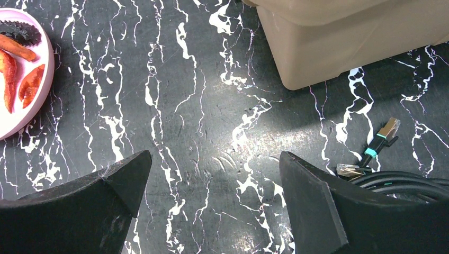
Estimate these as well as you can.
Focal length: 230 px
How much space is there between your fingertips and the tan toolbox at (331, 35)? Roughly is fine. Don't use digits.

Eleven centimetres

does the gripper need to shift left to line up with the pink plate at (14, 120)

Yes

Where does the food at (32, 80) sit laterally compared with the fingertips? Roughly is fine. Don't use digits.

Twenty-five centimetres to the left

